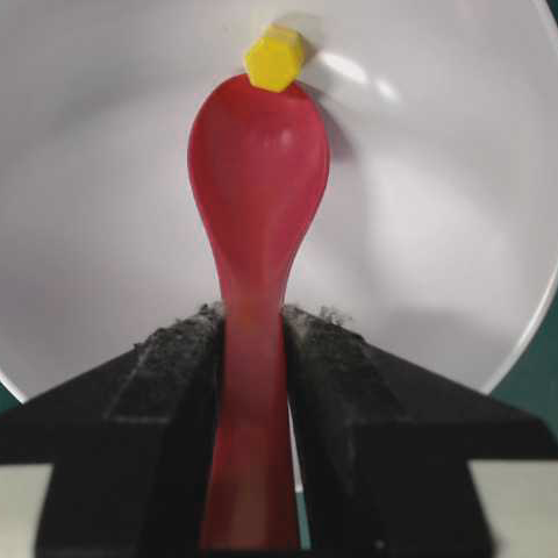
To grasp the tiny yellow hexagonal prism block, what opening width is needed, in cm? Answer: Side to side, the width of the tiny yellow hexagonal prism block is about 1.8 cm.
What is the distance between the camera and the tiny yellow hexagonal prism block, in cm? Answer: From where the picture was taken, the tiny yellow hexagonal prism block is about 20.2 cm away.
